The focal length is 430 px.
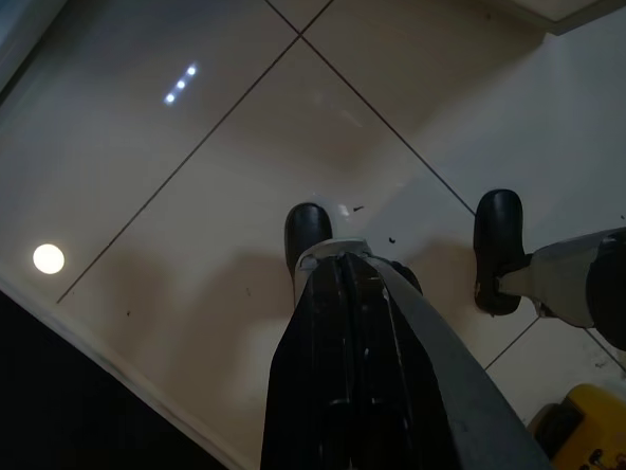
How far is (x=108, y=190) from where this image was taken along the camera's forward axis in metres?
0.609

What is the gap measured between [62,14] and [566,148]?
711 millimetres

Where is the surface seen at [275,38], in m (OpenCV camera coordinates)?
(-0.050, -0.266, 0.584)

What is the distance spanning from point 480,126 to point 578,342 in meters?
0.373

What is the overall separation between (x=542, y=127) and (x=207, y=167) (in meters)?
0.484

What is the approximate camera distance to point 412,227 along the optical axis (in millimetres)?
636

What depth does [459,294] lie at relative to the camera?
654mm

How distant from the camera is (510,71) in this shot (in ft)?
1.975

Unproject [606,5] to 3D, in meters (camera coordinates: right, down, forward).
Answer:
(0.306, -0.239, 0.447)

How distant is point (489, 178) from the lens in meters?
0.631

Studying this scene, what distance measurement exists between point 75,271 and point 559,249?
619 mm

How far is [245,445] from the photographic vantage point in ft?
2.169

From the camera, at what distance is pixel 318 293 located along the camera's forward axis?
8.5cm

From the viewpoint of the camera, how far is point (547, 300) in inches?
18.37

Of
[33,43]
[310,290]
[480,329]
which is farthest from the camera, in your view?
[480,329]

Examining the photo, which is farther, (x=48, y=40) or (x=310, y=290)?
(x=48, y=40)

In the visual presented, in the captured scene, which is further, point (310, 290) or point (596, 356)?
point (596, 356)

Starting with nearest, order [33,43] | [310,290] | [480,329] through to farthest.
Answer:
[310,290] < [33,43] < [480,329]

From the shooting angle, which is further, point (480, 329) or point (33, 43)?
point (480, 329)

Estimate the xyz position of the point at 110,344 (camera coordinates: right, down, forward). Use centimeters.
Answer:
(-29.2, 15.8, 63.1)

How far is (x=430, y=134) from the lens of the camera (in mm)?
616

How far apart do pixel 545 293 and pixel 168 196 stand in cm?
49.3

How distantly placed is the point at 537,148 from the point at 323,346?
2.164ft
